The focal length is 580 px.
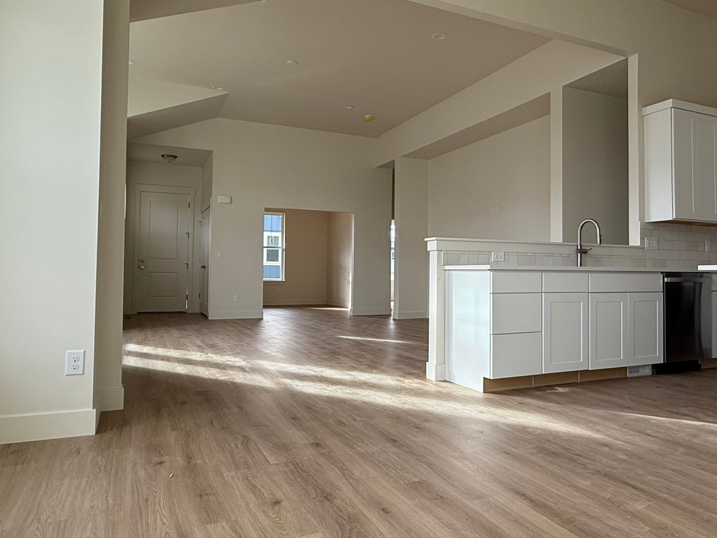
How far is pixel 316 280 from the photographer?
1407 cm

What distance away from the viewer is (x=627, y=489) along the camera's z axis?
2.05m

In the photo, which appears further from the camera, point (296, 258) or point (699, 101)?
point (296, 258)

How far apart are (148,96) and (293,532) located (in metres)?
7.17

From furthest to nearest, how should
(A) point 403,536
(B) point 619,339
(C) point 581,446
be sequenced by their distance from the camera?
(B) point 619,339 → (C) point 581,446 → (A) point 403,536

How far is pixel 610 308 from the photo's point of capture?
4.16 meters

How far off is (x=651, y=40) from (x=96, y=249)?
188 inches

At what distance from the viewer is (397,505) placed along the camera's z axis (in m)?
1.96

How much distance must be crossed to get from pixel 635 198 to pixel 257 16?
3985 millimetres

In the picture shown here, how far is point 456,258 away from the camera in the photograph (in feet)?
14.7

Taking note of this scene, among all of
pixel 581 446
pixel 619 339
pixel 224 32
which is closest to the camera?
pixel 581 446

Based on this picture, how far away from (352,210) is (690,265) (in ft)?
20.5

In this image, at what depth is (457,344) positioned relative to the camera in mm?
4076

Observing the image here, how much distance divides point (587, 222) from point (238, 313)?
656cm

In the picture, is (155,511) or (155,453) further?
(155,453)

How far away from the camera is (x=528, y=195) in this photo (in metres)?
7.71

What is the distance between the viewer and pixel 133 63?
7097 mm

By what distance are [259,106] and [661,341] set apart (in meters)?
6.60

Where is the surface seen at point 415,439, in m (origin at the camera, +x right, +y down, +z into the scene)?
(0.29, 0.81, 2.75)

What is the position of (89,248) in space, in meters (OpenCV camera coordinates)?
(-1.22, -0.10, 2.81)

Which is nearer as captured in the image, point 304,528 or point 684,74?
point 304,528

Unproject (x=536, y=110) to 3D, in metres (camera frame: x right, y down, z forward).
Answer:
(2.21, -1.95, 6.85)

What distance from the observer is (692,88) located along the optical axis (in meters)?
5.04
